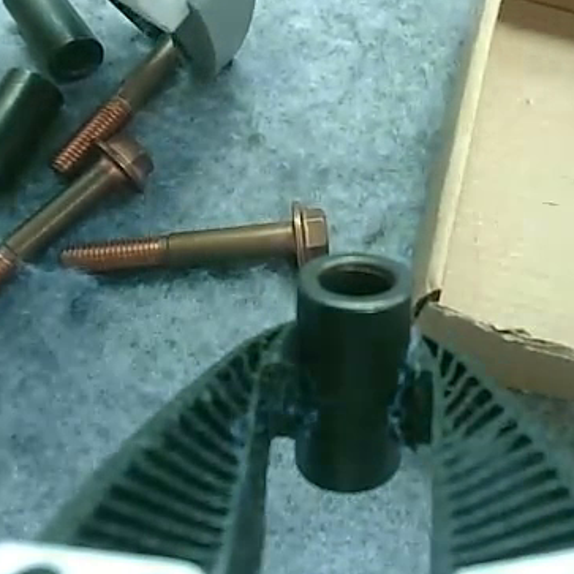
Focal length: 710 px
| longest extent of the black cylindrical sleeve | 39 millimetres |
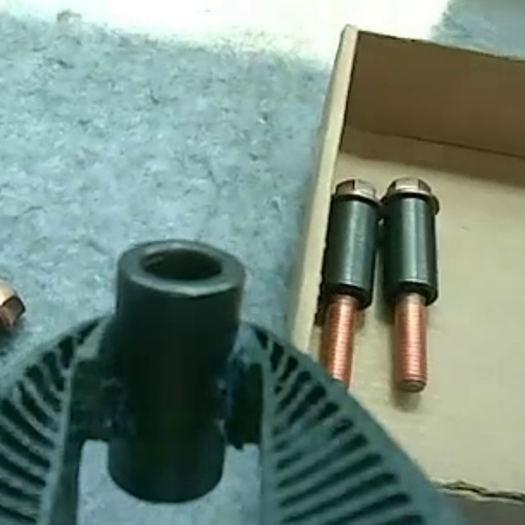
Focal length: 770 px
| longest extent of the black sleeve | 40 millimetres |
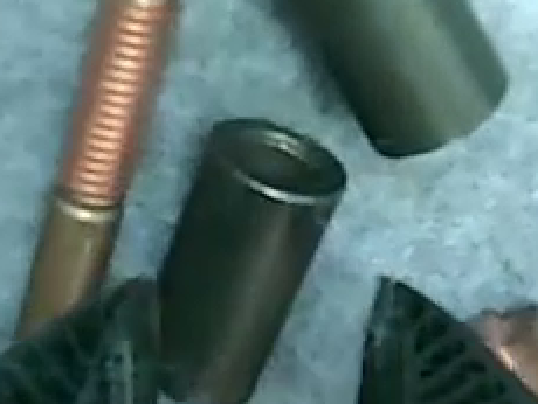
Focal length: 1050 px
| longest extent of the short dark metal sleeve | 38 millimetres |
